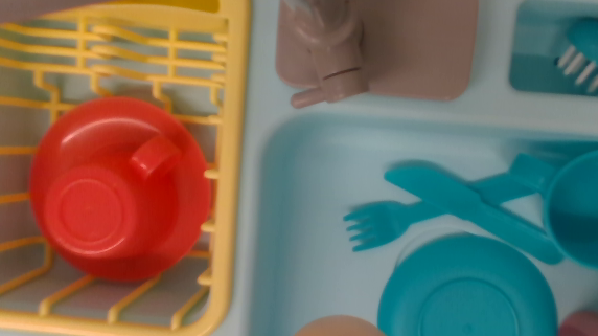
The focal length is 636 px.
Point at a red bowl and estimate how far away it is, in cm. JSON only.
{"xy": [118, 189], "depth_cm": 31.1}
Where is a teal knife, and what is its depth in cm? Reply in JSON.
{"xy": [471, 210], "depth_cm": 35.0}
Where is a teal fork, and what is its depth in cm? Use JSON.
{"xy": [387, 220], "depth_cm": 35.5}
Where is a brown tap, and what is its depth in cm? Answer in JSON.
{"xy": [326, 36], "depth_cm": 22.8}
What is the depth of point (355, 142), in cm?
35.3
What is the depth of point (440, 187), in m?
0.348
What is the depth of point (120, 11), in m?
0.302
